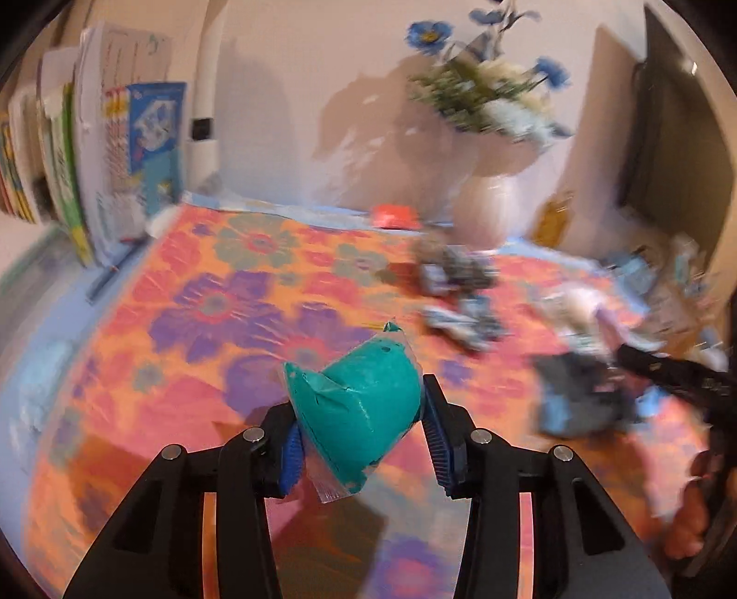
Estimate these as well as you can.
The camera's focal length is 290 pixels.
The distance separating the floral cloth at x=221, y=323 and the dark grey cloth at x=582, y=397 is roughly three hundred four millimetres.
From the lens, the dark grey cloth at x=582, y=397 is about one hundred eighty-three millimetres away.
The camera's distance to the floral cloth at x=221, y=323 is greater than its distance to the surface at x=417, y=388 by ninety-five millimetres.
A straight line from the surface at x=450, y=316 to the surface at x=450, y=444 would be one hundred seventy-two millimetres long.
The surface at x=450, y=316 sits two hundred thirty-six millimetres from the camera.
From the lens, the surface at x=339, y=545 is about ninety-seven millimetres away.
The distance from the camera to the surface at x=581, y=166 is four hundred twelve millimetres.
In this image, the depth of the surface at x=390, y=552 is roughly ninety-seven millimetres.
